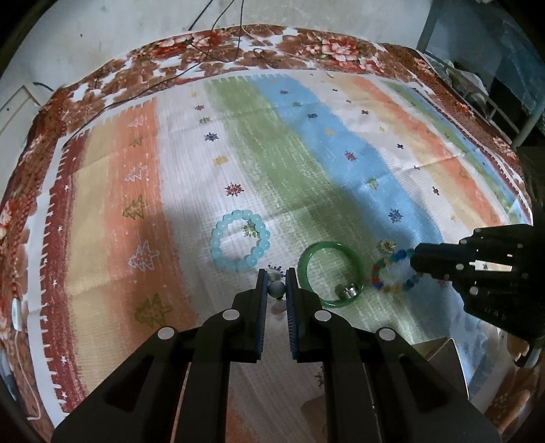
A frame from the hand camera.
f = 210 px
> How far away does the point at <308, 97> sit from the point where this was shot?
roughly 40.2 centimeters
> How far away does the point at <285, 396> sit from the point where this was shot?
roughly 14.8 centimeters
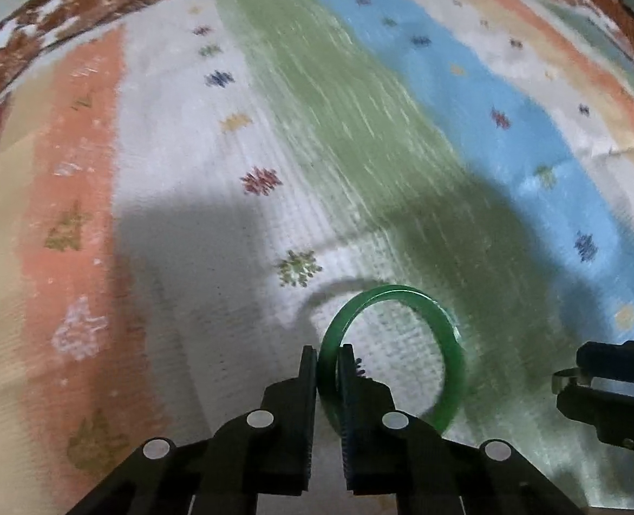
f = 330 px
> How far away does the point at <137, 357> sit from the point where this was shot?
roughly 14.5 centimeters
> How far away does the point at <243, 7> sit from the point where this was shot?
roughly 29.5 centimeters
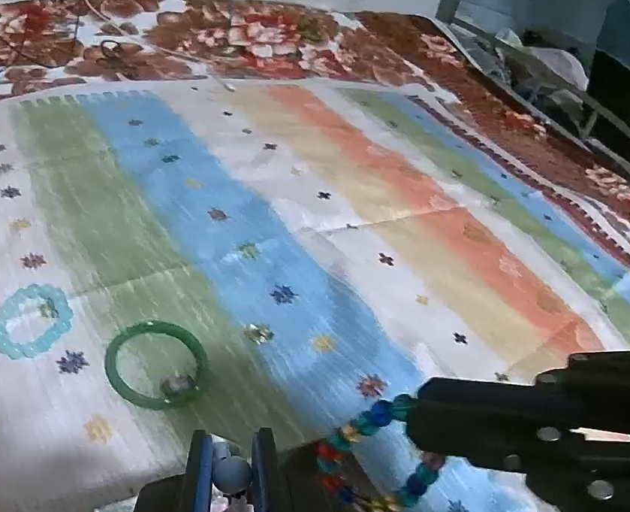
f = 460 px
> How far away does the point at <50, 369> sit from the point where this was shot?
roughly 27.8 centimeters
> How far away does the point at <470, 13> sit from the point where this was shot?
roughly 146.0 centimeters
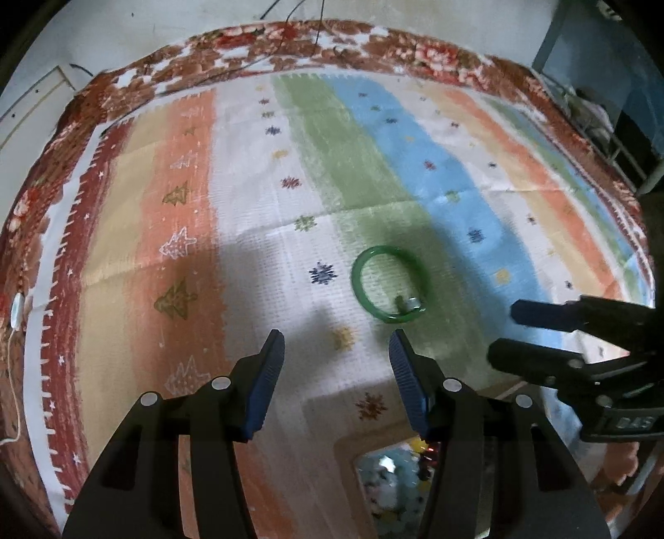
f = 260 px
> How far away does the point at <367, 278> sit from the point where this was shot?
roughly 22.6 centimeters
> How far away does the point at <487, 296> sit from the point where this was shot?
roughly 23.3 centimeters
